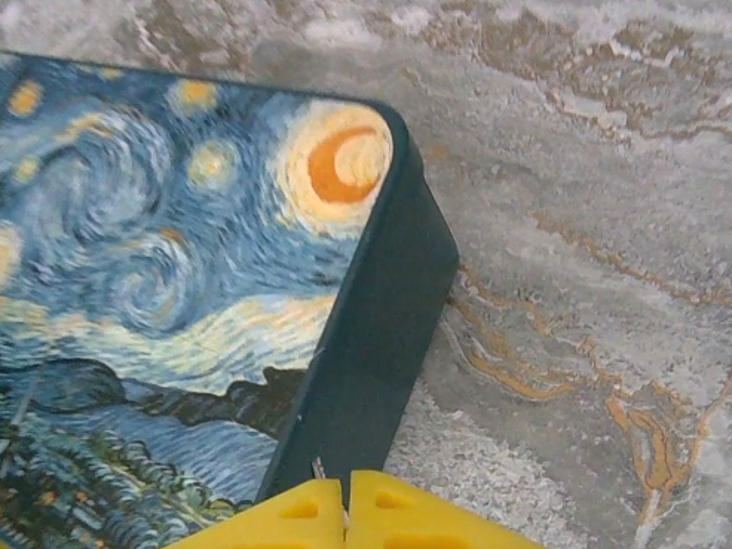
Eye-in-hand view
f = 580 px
For the log: distance between point (328,310) and point (55,227)? I need it in mm.
Answer: ~91 mm
So how far away from us is point (328,310) in this picture? I need it in mm.
Answer: ~123 mm
Find the distance between point (646,8) and the camera. I need it in mm.
Answer: ~214 mm
